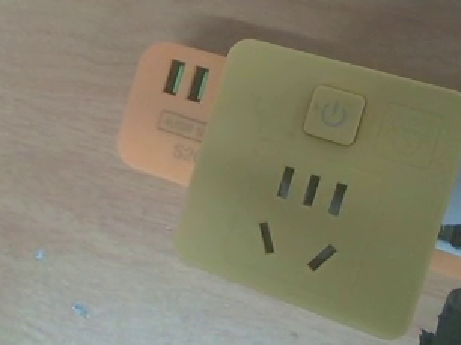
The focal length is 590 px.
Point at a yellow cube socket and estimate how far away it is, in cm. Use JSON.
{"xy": [323, 183], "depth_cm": 13.9}
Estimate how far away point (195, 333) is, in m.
0.236
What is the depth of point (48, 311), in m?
0.255
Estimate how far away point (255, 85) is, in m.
0.145
